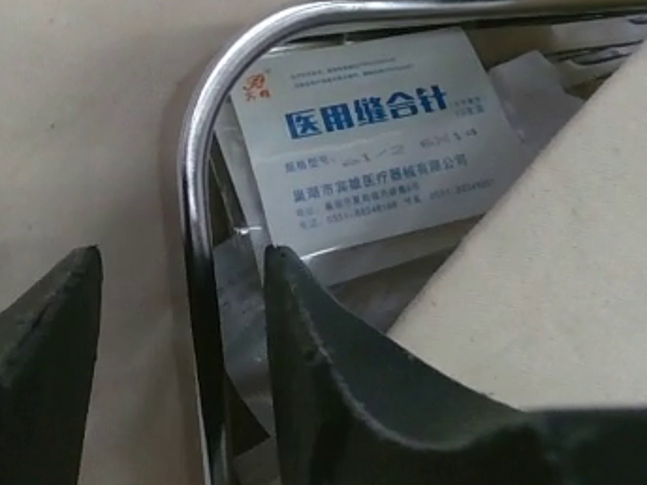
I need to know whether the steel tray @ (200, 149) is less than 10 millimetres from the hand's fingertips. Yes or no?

no

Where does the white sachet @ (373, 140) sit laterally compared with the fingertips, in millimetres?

right 41

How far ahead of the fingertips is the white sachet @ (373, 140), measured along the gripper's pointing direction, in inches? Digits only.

1.0

